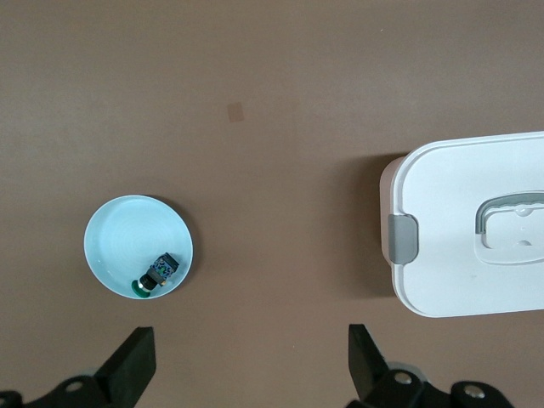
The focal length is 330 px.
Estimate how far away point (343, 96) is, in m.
0.54
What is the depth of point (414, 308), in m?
0.45
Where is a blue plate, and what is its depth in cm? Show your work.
Pixel: (119, 230)
Edges: (84, 246), (192, 246)
Apparent size = 192 - 84 = 108 px
Physical size ≈ 18.6 cm
Depth = focal length × physical size / apparent size = 330 × 18.6 / 108 = 56.8 cm
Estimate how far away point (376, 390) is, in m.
0.10
